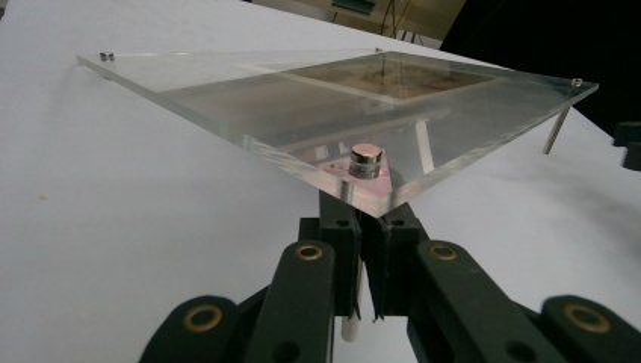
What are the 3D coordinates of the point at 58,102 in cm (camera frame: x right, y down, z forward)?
(-15.5, -4.7, 19.2)

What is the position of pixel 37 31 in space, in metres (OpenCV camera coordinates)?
(-0.199, -0.106, 0.229)

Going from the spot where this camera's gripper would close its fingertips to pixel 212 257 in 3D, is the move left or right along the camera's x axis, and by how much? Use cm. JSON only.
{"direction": "left", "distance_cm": 6.2}

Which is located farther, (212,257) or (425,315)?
(212,257)

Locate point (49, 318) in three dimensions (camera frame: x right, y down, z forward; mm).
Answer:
(-99, 50, 119)

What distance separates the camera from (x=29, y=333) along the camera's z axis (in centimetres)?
11.4

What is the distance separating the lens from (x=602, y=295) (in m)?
0.239

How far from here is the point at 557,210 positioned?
30.4 centimetres

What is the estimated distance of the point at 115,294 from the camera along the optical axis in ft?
0.434

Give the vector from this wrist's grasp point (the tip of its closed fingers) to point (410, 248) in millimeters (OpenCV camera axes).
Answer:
(12, 9, -35)

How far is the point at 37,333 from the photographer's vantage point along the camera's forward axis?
0.115m

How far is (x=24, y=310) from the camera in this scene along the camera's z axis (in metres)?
0.119

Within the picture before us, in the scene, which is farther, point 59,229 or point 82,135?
point 82,135

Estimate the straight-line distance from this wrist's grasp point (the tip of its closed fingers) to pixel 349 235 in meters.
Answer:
0.032

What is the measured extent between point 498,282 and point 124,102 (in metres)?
0.269

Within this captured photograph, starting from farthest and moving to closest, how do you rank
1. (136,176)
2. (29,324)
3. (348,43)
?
(348,43)
(136,176)
(29,324)

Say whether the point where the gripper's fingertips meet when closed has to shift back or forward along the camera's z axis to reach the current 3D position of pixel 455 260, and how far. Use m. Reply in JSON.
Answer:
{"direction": "back", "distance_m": 0.043}

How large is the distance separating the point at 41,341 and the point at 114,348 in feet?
0.076

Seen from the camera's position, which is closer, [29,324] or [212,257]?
[29,324]

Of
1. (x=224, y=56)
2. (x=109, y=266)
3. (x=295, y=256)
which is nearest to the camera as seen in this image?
(x=295, y=256)

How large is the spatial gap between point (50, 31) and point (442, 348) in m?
0.312

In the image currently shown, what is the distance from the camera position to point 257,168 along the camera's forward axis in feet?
0.690

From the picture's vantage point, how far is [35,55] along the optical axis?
21.3 centimetres

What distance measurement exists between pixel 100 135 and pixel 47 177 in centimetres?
3.8

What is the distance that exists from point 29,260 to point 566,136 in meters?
0.578

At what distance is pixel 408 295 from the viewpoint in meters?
0.080

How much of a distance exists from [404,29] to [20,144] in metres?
1.777
